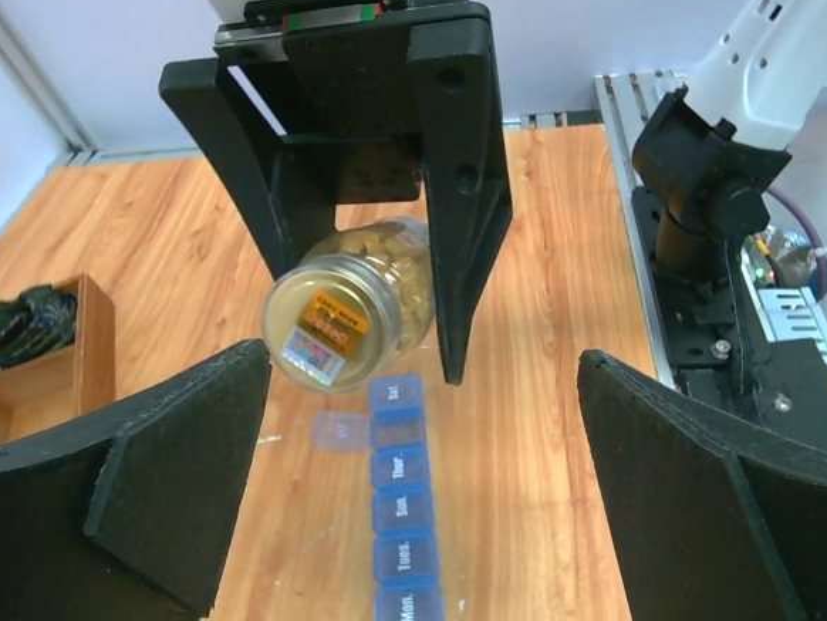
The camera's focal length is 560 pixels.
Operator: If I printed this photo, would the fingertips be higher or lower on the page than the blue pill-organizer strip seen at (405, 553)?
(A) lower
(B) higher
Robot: (B)
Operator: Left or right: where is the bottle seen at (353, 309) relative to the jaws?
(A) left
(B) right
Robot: (A)
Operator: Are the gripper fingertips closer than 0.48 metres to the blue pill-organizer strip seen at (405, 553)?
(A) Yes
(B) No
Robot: (A)
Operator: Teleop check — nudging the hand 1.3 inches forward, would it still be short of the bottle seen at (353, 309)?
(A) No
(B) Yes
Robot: (A)
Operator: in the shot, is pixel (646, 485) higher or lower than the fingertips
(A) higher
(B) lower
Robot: (B)
